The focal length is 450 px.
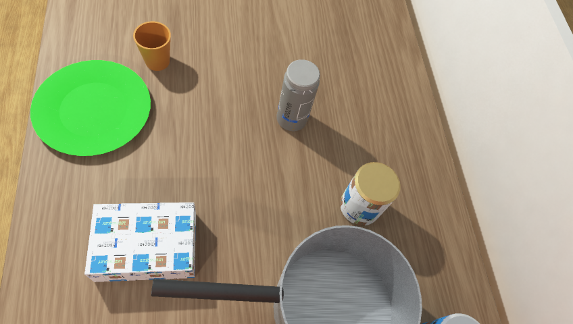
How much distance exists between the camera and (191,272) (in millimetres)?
675

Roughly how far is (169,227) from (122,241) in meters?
0.070

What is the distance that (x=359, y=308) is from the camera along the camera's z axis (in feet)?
2.360

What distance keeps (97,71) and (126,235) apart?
1.149 feet

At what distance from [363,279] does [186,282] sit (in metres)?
0.307

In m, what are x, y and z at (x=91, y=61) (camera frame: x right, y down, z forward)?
(-0.370, -0.192, 0.850)

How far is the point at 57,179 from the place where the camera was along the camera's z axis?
756mm

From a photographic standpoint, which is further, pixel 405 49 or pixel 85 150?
pixel 405 49

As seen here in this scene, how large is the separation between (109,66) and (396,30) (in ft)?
2.012

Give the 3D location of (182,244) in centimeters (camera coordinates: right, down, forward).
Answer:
(-15.8, 12.4, 67.9)

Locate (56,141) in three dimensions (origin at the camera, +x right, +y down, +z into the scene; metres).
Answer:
(-0.396, -0.035, 0.772)

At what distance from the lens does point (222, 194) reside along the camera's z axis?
78.1cm

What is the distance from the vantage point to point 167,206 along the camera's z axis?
0.702m

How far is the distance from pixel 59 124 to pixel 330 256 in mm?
529

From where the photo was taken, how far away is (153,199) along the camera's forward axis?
2.498 ft

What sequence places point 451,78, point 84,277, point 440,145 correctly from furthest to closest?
point 451,78, point 440,145, point 84,277

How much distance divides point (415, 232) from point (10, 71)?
158.5 cm

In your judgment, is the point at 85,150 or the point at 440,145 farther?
the point at 440,145

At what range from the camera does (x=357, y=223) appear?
2.551ft

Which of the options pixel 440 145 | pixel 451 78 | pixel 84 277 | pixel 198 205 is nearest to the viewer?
pixel 84 277

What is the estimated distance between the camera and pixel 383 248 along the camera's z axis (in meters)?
0.680

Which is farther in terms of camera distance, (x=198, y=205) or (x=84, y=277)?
(x=198, y=205)

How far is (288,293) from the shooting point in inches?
28.19
